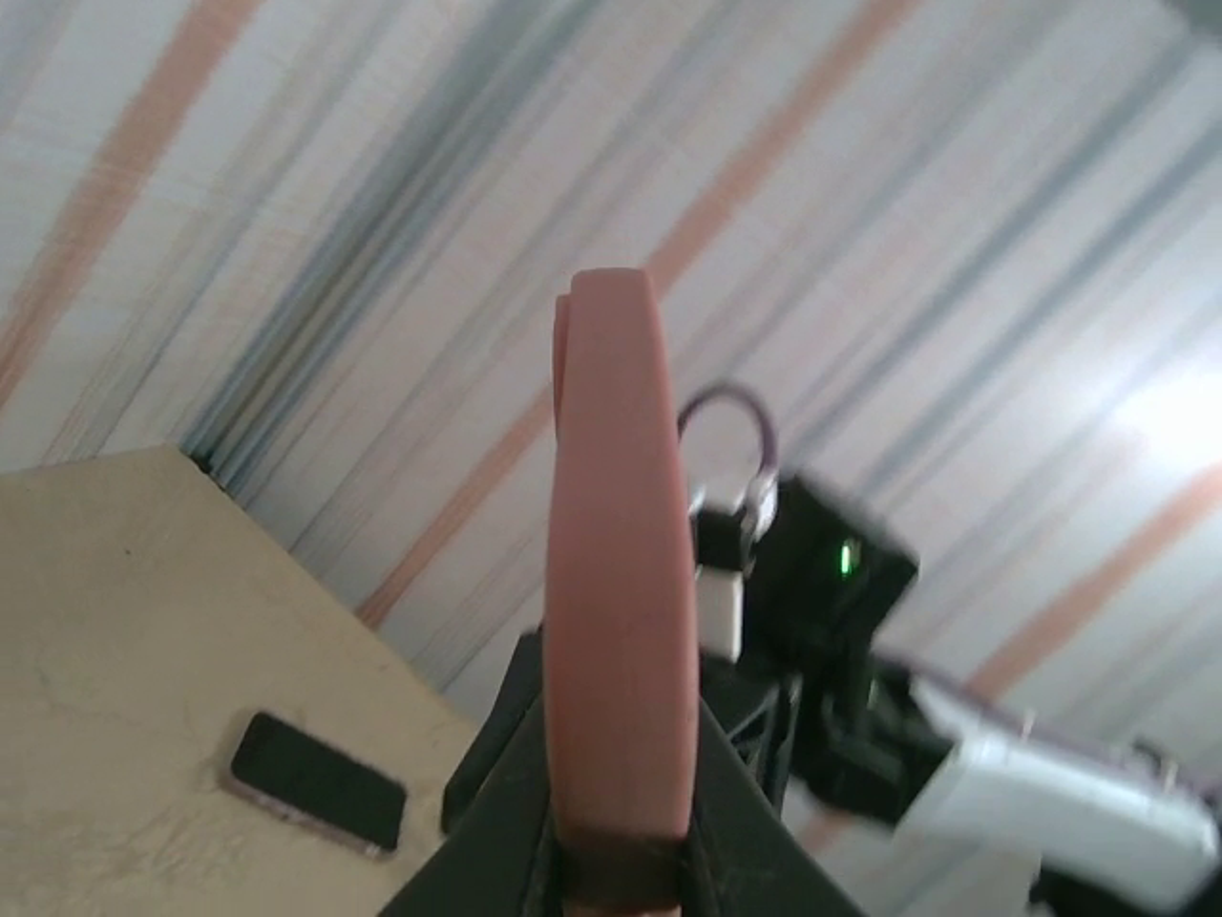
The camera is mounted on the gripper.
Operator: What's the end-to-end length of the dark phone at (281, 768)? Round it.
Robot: 6 inches.
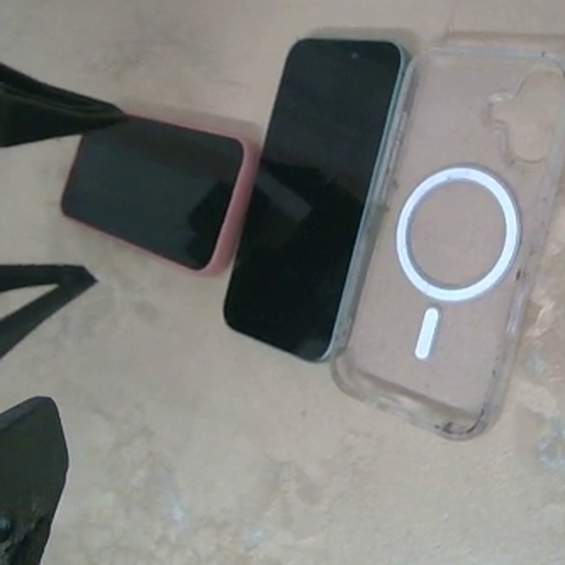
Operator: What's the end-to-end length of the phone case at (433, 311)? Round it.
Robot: 6 inches.
